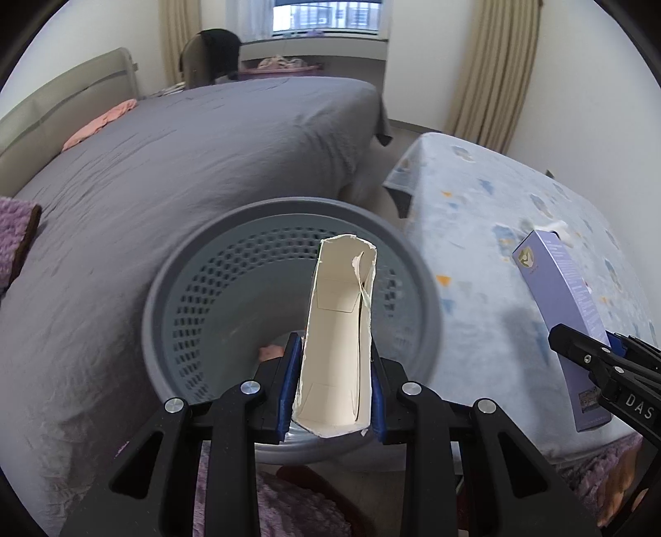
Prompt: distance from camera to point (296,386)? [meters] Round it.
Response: 0.09

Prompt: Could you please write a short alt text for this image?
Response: A black gripper holds an open, empty cream-coloured box over a round grey basket in a bedroom.

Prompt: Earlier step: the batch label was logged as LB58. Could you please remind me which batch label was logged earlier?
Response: The batch label logged earlier was LB58.

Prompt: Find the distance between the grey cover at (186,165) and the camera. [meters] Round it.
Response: 0.33

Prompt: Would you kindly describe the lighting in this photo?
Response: Soft indoor light, with a bright window

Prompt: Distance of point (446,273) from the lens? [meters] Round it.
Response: 0.25

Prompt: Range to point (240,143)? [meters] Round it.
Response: 0.38

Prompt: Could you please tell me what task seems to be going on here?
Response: Putting an empty box into a basket

